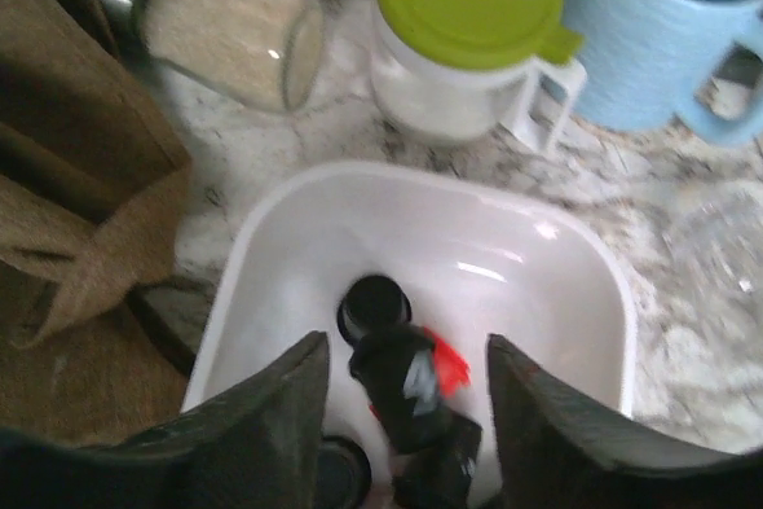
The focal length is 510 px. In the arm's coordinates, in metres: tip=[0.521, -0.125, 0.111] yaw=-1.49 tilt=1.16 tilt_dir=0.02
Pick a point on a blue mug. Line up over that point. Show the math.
Blue mug: pixel (660, 29)
Spot straight below the gripper: (378, 363)
Offset right in the image ≈ 0.122 m
Offset up in the image ≈ 0.150 m
Image right, in the arm's axes = (cos(yaw), sin(yaw)) = (cos(-1.49), sin(-1.49)) = (0.081, -0.997)
Image up, in the arm's axes = (-sin(yaw), cos(yaw)) = (0.997, 0.081)
Move = offset right × image right + offset up × image up = 0.122 × (0.081, -0.997) + 0.150 × (0.997, 0.081) = (0.159, -0.109) m
Goal = tip + move = (0.521, -0.125) + (0.159, -0.109) = (0.680, -0.234) m
Length of the move = √(0.159² + (-0.109)²) = 0.193 m
Lined up before the move (within 0.02 m)? 0.193 ≥ 0.02, so no
